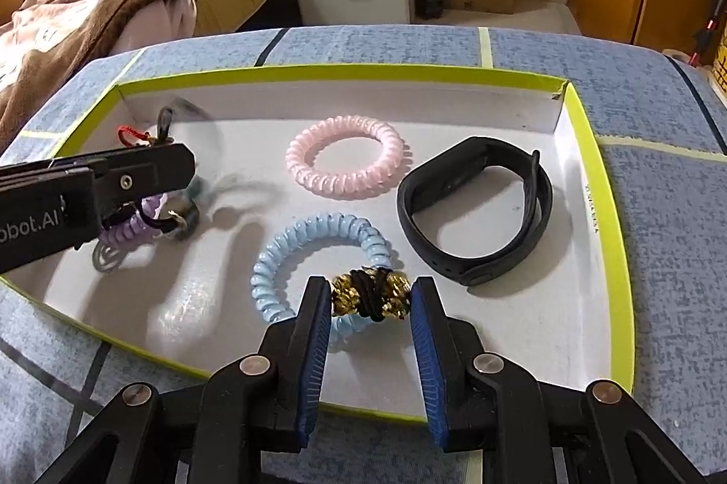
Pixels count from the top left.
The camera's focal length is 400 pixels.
If something is placed just right of the purple coil seen at x=133, y=233 in the picture, is it on the side of the purple coil seen at x=133, y=233 that faces the blue coil seen at x=332, y=225? Return JSON.
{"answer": "yes"}
Is the x-value of the blue coil seen at x=332, y=225 larger than that of the purple coil seen at x=133, y=233 in the image? Return JSON.
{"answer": "yes"}
